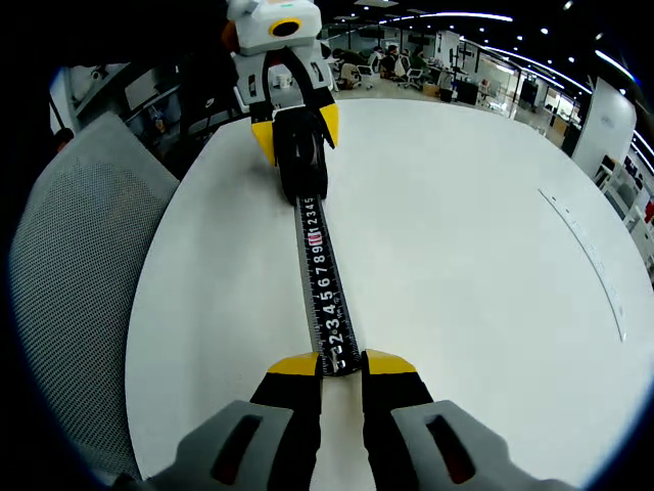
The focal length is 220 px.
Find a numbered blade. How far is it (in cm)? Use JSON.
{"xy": [334, 342], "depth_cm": 12.0}
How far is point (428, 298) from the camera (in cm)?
14.7
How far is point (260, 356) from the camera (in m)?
0.128
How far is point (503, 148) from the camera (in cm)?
32.0
